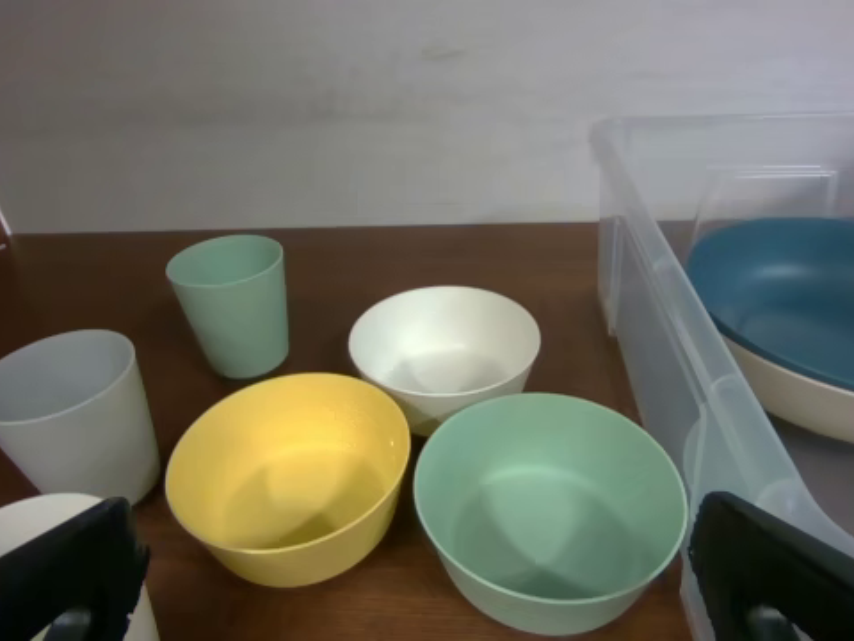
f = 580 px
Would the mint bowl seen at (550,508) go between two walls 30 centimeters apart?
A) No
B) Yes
B
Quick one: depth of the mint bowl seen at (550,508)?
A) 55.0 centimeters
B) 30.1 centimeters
B
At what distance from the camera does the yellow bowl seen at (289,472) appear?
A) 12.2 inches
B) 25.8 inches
A
